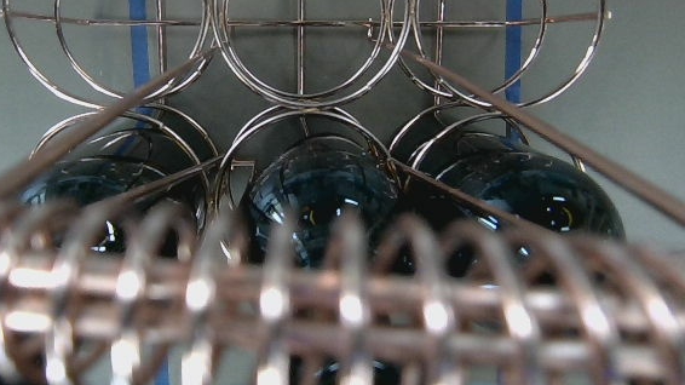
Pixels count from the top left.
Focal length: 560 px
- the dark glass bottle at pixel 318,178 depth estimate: 210 millimeters.
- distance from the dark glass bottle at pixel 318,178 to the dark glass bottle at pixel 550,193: 82 millimeters.
